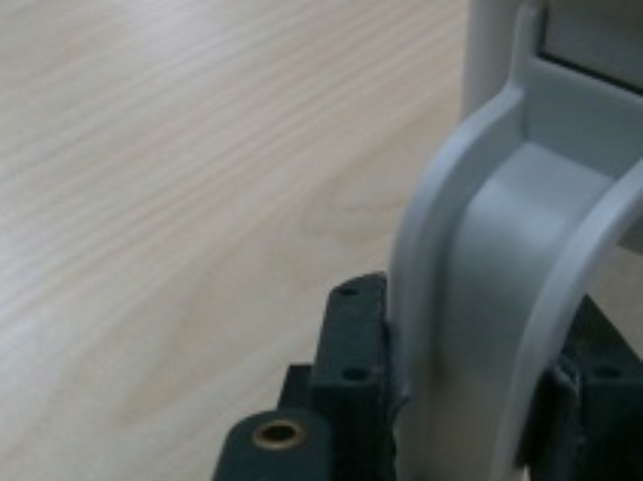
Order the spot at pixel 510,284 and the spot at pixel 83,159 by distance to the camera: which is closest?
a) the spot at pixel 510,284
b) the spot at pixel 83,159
a
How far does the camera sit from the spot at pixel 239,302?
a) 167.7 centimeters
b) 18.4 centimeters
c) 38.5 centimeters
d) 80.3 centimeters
b
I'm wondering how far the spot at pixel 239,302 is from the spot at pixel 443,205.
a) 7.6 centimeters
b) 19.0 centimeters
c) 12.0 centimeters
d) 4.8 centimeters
c
